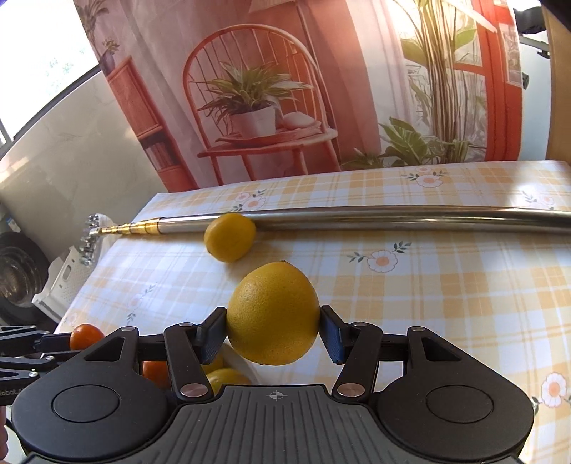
the small orange at pixel (x=84, y=336) depth value (cm) = 17
proximity winner the lemon at pixel (x=272, y=314) vs the yellow checked cloth = lemon
object width the lemon at pixel (x=272, y=314) (cm) = 4
